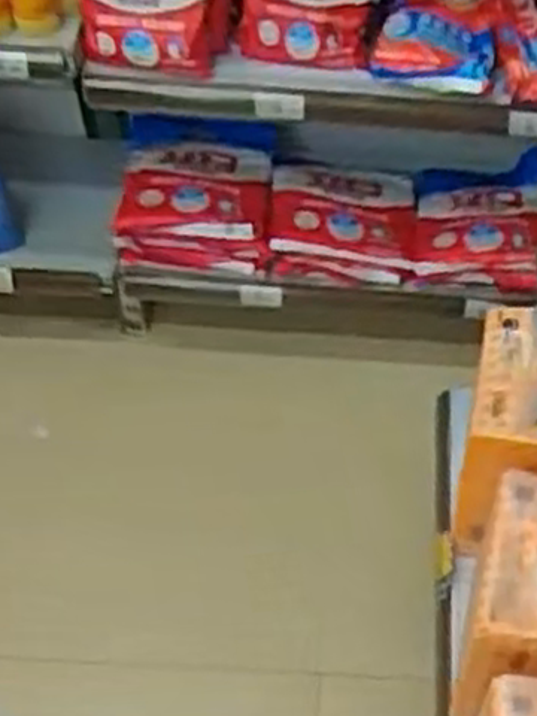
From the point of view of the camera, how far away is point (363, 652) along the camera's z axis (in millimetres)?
1435

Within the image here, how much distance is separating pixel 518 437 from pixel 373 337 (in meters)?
0.586

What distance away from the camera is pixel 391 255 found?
63.57 inches

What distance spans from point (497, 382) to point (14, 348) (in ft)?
2.798

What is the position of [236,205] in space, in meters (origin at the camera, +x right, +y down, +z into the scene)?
(-0.042, -0.209, 1.629)

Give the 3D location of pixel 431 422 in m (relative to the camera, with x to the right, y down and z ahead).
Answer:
(0.237, 0.093, 1.615)

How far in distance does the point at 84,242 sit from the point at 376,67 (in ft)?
1.711

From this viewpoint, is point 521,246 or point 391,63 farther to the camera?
point 521,246

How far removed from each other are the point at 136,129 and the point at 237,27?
335mm

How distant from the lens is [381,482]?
63.27 inches

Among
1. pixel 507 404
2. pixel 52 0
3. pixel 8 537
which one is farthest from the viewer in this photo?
pixel 8 537

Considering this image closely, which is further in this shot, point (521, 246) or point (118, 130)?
point (118, 130)

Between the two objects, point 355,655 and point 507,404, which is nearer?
point 507,404

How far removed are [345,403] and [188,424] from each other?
0.238m

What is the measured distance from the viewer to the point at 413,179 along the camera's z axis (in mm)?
1754

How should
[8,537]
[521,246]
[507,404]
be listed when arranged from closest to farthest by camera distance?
[507,404]
[521,246]
[8,537]

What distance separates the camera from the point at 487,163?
174.8cm

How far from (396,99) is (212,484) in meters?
0.617

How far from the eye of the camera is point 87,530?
5.517ft

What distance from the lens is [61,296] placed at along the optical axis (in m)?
1.728

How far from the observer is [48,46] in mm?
1423

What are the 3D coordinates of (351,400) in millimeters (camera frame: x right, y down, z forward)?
(124, 64, 1683)

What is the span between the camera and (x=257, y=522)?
64.97 inches
